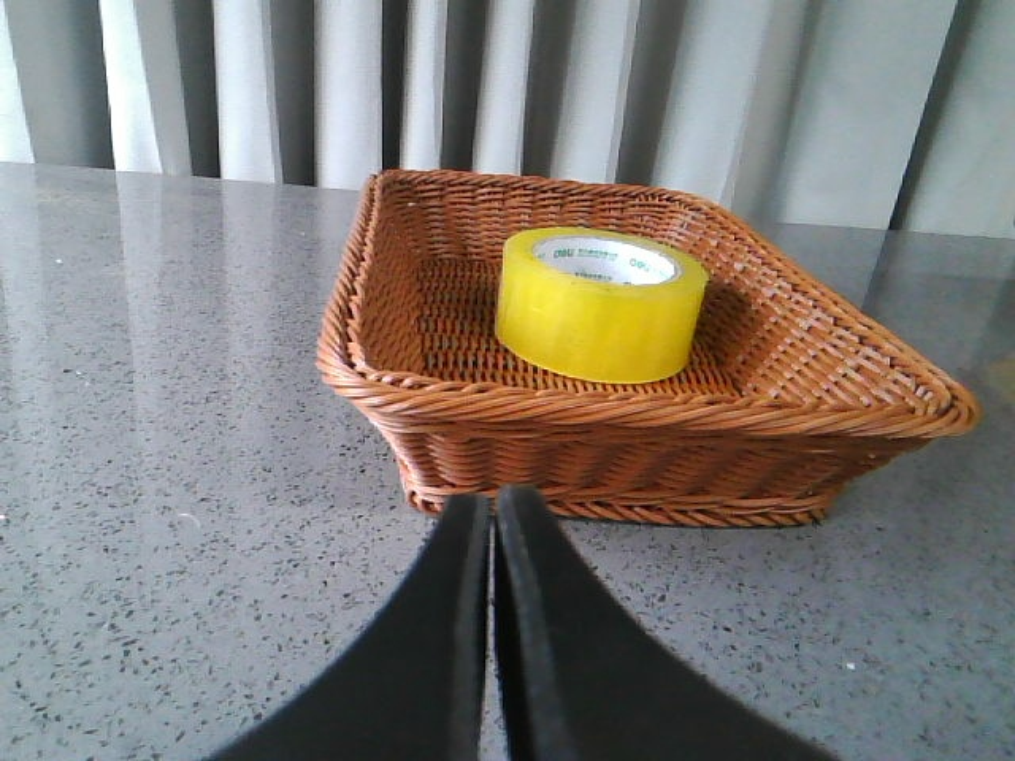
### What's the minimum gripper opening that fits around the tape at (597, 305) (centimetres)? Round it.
11 centimetres

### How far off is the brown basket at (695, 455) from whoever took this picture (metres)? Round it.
0.29 metres

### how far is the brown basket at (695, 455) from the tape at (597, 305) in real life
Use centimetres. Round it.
11 centimetres

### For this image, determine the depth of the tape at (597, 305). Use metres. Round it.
0.38 metres

